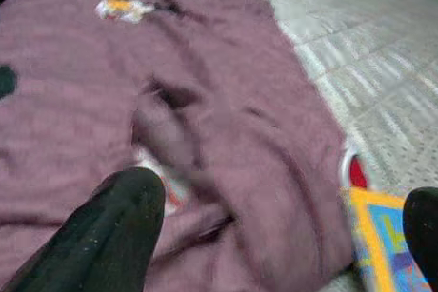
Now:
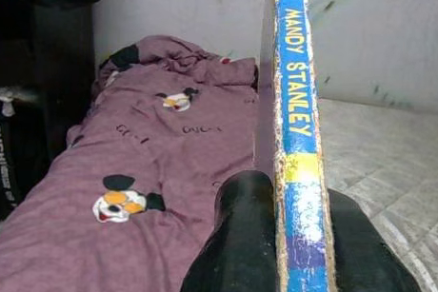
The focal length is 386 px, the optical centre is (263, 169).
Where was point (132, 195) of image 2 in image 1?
[137, 2]
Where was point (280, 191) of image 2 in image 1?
moved
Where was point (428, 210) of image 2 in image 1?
[425, 49]
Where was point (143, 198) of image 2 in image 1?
[150, 5]
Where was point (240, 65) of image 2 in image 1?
out of view
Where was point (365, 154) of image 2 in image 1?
[357, 7]
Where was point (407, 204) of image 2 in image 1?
[405, 43]
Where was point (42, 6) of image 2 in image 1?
out of view
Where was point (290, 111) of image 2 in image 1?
out of view
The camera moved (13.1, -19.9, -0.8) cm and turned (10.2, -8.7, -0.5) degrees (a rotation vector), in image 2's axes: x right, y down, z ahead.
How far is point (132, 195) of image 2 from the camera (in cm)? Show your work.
In image 1: (137, 2)
Lens distortion: small
Corrected for the turn = (137, 2) rotated by (-10.2, 8.7, 0.5) degrees = (206, 82)
Shift in y = 82 - 195 = -113 px
Pixels from centre = 82 - 169 = -87 px
Depth = (focal length × move down - pixels from centre × move ahead) / shift = (386 × (-19.9) - (-87) × (-0.8)) / (-113) = (-7681.4 - 69.6) / (-113) = -7751 / (-113) = 68.6 cm
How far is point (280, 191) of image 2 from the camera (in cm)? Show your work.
In image 1: it moved, so can't triangulate
Depth ≈ 7.1 cm
